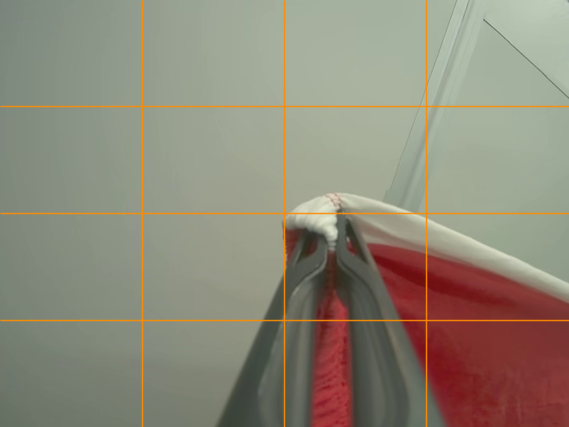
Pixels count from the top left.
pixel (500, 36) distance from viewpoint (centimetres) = 52.0
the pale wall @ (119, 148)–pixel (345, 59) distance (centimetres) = 34.8
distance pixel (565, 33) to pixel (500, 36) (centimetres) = 20.6
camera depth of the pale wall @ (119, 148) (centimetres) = 36.6
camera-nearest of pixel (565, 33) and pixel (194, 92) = pixel (194, 92)
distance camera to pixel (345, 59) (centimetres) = 44.5
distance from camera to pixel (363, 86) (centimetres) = 45.8
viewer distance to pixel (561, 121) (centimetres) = 59.3
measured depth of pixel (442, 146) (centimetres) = 51.3
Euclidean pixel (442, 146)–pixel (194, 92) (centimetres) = 43.7
